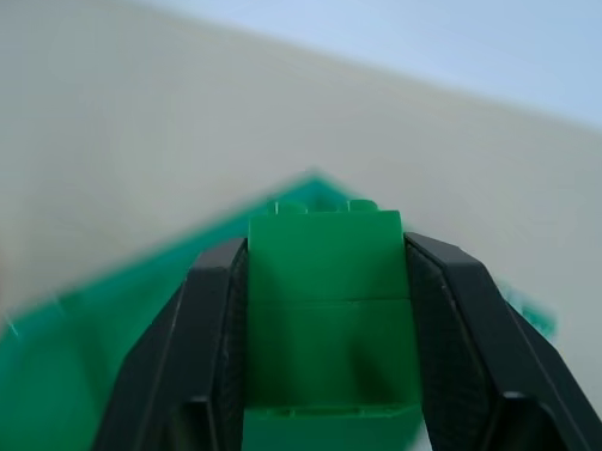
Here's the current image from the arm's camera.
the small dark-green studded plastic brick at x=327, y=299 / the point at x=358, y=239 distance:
1.3 cm
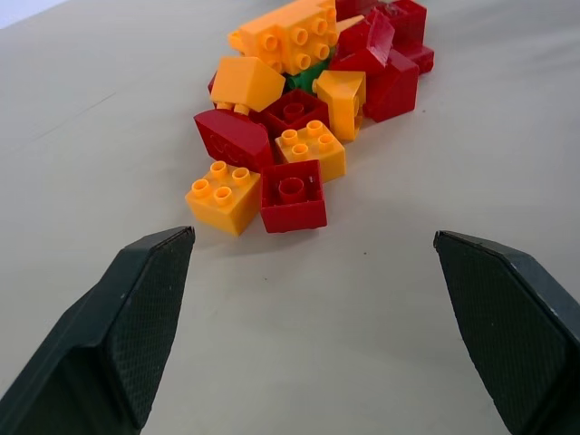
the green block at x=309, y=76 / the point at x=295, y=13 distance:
3.6 cm
